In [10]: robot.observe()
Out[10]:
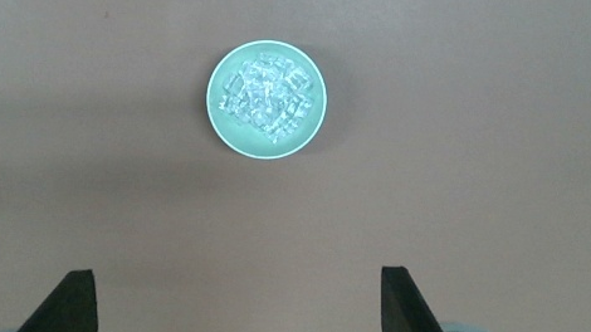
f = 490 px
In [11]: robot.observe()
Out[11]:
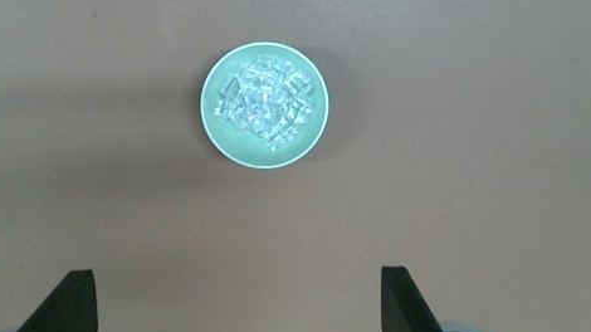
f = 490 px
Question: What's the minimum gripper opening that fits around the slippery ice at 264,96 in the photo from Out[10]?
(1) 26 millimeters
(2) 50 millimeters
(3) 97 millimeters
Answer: (3)

